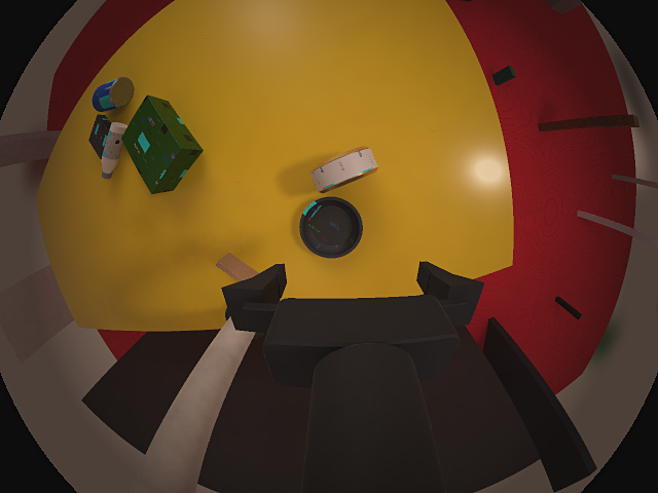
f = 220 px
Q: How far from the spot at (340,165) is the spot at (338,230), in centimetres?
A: 13 cm
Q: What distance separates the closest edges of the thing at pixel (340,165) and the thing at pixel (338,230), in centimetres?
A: 1 cm
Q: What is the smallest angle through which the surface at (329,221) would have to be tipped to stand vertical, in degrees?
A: 90°
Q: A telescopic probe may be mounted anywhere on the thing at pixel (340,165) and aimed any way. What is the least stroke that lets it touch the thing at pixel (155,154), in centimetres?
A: 20 cm
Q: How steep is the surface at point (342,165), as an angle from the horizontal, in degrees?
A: 0°
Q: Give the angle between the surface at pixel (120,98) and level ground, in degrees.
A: 90°
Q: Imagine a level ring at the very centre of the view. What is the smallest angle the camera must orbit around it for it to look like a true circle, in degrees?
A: 18°
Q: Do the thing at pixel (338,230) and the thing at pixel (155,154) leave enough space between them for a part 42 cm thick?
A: no
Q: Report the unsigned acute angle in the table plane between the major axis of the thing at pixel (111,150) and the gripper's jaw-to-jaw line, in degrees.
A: 56°
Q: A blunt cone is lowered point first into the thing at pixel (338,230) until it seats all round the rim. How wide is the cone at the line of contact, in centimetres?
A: 8 cm
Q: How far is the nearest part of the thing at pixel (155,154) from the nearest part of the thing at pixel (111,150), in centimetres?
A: 6 cm
